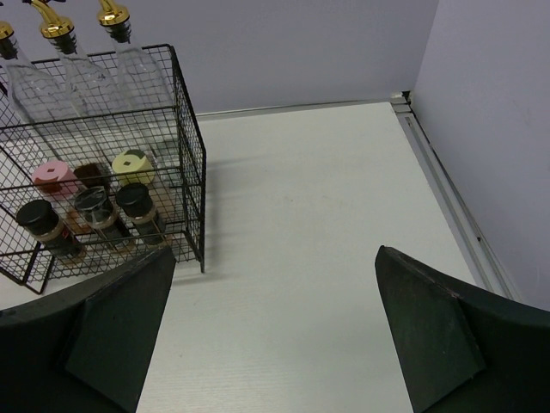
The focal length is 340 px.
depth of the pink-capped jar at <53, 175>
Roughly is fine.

The depth is 0.44 m.

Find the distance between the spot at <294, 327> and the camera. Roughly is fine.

Roughly 0.44 m.

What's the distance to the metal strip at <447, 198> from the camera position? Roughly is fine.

I'd say 0.57 m.

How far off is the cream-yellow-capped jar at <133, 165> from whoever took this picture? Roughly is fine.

Estimated at 0.45 m.

